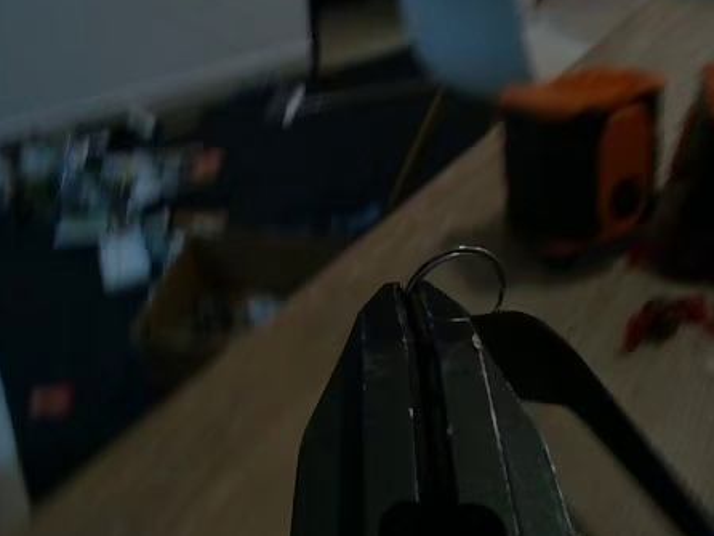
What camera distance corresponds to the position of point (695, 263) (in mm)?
356

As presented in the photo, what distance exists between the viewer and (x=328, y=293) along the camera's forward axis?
35.7cm

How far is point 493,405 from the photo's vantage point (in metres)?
0.08

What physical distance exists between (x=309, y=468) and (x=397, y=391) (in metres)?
0.01

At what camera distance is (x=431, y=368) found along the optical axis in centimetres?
8.5

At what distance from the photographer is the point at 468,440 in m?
0.07

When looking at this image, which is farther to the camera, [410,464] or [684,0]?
[684,0]

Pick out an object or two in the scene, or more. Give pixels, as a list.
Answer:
- small metal key ring (460, 269)

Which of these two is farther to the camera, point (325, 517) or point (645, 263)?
point (645, 263)

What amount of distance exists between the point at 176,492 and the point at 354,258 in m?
0.16

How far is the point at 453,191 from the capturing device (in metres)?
0.42

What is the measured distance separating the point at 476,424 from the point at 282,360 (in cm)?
25.5

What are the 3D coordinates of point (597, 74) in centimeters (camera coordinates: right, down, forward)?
(13.8, -11.1, 36.3)

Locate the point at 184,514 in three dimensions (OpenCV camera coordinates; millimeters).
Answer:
(-69, 98, 265)

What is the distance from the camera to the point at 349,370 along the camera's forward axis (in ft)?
0.28

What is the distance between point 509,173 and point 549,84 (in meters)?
0.06

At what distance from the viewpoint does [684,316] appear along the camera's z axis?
328mm

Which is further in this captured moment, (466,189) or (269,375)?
(466,189)
